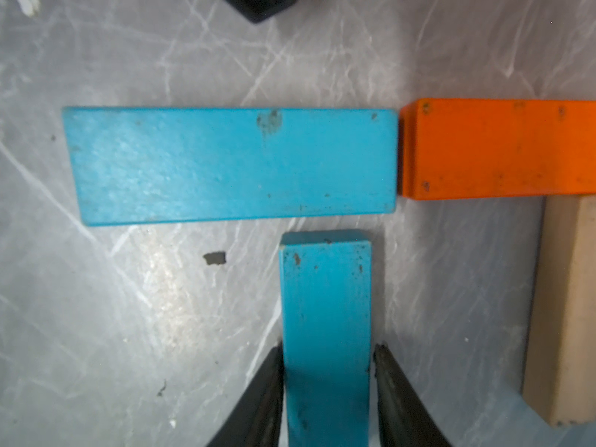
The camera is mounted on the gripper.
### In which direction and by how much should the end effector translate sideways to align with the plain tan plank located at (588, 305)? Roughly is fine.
Right: 10 centimetres.

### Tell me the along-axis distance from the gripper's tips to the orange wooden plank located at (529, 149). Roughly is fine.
2 centimetres.

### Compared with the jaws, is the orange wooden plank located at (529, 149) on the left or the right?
Right.

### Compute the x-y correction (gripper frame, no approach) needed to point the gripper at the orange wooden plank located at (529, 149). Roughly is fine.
You'd move 6 centimetres right and 7 centimetres up.

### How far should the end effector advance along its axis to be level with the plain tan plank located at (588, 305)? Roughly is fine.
1 centimetre.

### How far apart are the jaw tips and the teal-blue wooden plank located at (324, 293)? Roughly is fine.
3 centimetres.

